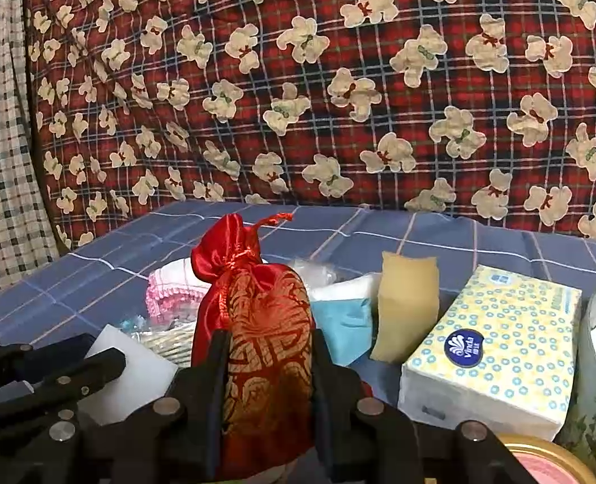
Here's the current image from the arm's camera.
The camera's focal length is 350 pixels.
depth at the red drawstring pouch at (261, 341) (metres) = 0.104
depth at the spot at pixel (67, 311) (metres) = 0.309
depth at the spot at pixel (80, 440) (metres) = 0.059
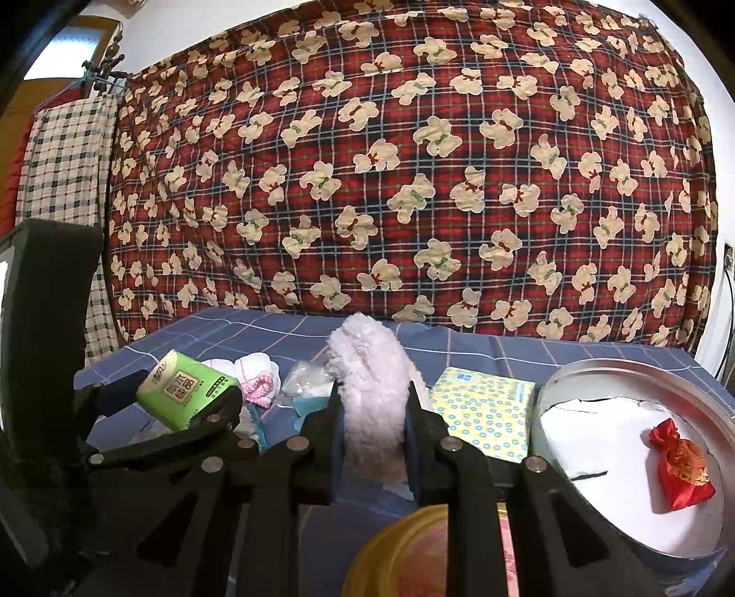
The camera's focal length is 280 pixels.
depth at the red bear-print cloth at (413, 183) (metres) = 0.412
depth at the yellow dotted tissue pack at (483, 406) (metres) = 0.196
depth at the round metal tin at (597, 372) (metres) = 0.237
